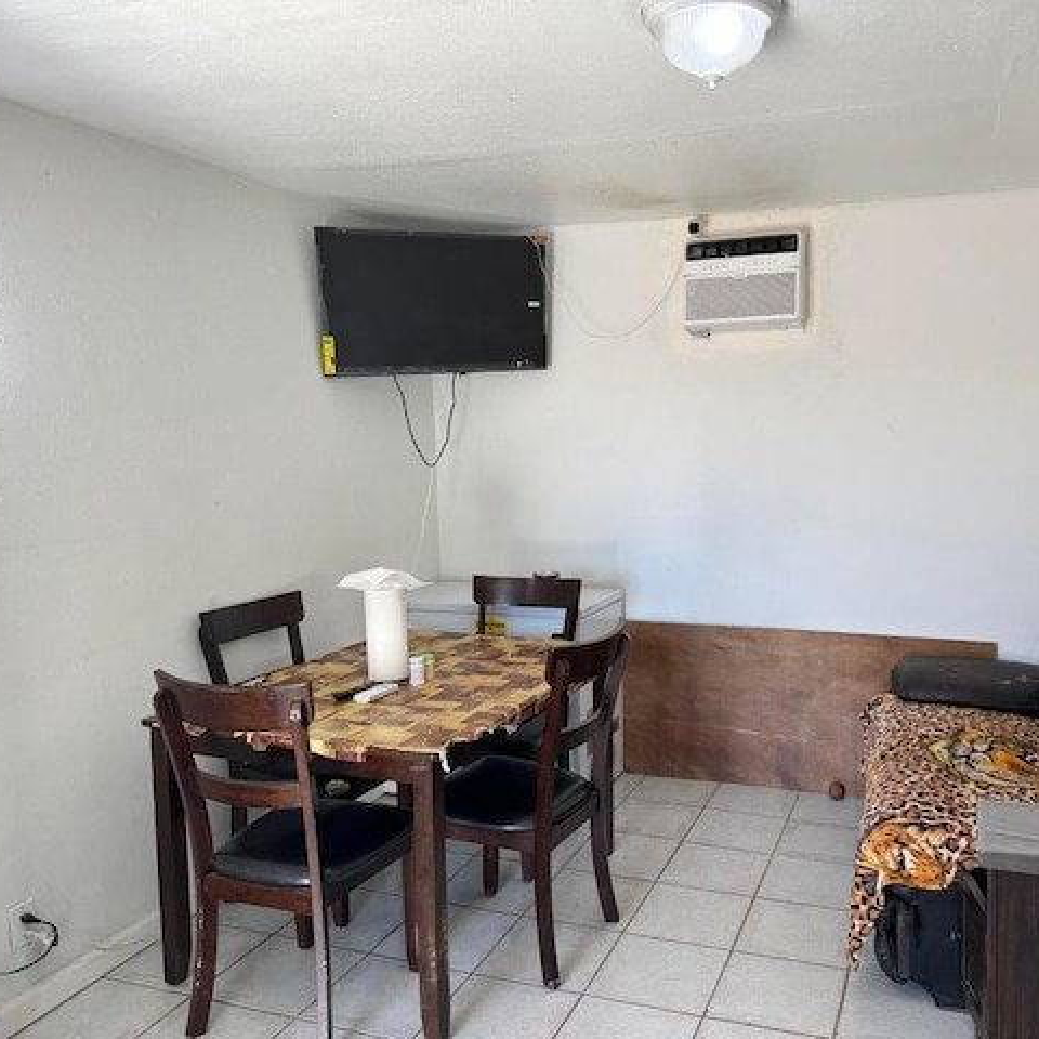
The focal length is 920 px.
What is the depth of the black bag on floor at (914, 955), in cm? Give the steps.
Edge pixels: (955, 885), (955, 1009)
Physical span ~ 30.7 cm
Apparent span = 1009 - 885 = 124 px
Depth = focal length * physical span / apparent span = 920 * 30.7 / 124 = 227.8 cm
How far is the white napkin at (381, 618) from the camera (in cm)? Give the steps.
Edge pixels: (380, 566), (380, 683)
Physical span ~ 32.9 cm
Apparent span = 683 - 566 = 117 px
Depth = focal length * physical span / apparent span = 920 * 32.9 / 117 = 258.7 cm
